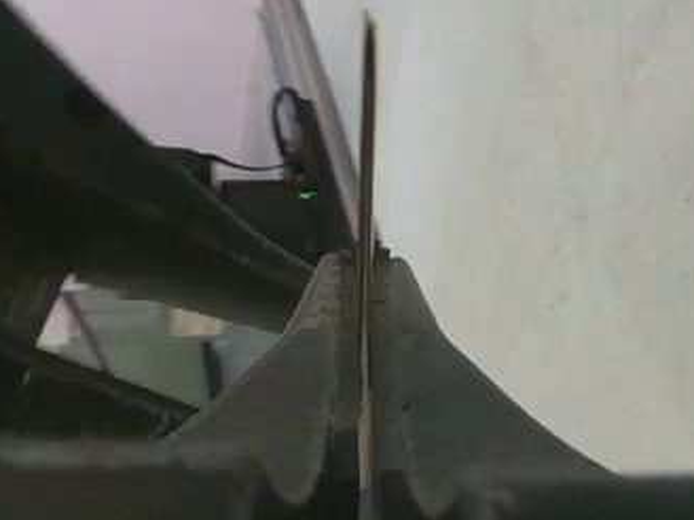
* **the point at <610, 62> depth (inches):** 10
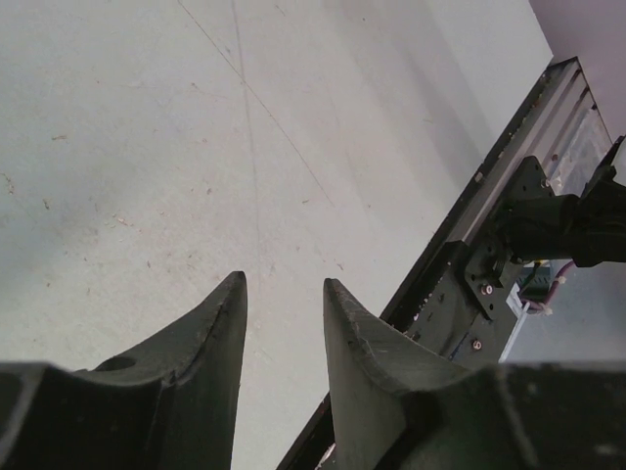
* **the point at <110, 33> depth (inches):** 9
